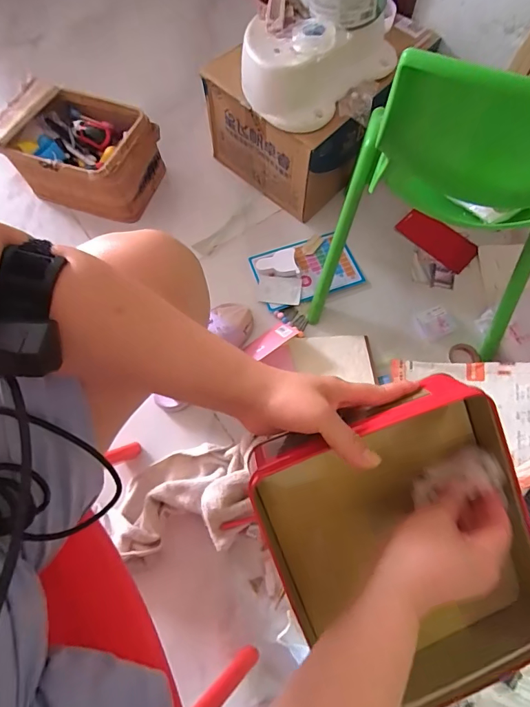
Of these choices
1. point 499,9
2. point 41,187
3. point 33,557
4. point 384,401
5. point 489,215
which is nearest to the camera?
point 384,401

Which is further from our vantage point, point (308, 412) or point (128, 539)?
point (128, 539)

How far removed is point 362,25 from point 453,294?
1.699ft

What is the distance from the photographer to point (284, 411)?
0.955ft

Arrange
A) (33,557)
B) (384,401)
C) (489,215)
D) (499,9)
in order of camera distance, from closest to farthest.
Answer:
(384,401) < (33,557) < (489,215) < (499,9)

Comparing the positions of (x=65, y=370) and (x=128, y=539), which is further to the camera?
(x=128, y=539)

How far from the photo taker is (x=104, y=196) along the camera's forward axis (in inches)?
33.55

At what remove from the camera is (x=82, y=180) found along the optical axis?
800 millimetres

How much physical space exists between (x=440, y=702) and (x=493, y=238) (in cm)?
81.1

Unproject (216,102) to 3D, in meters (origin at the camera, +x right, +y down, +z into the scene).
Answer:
(-0.097, -0.509, 0.800)

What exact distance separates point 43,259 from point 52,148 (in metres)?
0.700

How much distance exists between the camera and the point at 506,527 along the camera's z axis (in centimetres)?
31.1

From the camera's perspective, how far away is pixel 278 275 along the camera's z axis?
831 millimetres

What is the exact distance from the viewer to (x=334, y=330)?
0.785 meters

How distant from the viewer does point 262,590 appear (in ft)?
2.142

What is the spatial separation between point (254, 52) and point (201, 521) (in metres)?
0.771

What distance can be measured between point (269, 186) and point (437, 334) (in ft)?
1.541

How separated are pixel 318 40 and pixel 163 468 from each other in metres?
0.746

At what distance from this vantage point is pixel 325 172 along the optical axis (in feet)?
2.566

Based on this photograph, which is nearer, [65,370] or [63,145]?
[65,370]

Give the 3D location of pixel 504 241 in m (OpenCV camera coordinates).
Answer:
(0.520, -0.244, 0.849)

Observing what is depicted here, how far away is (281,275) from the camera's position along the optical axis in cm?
82.6

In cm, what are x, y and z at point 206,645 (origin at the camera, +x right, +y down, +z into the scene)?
(-8.2, 41.6, 62.5)
